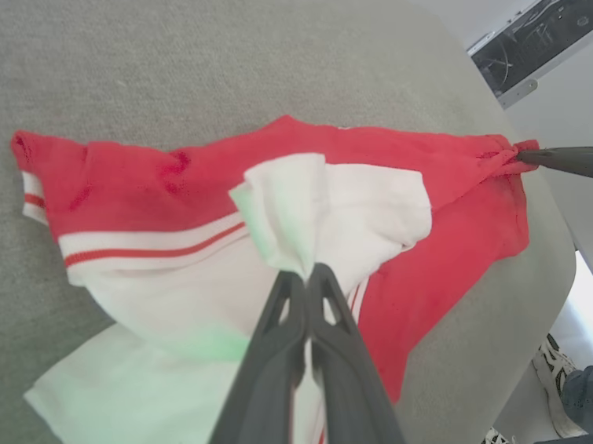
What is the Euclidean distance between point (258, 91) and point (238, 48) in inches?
1.6 inches
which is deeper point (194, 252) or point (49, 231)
point (194, 252)
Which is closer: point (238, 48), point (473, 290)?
point (238, 48)
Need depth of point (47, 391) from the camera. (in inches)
5.5 inches
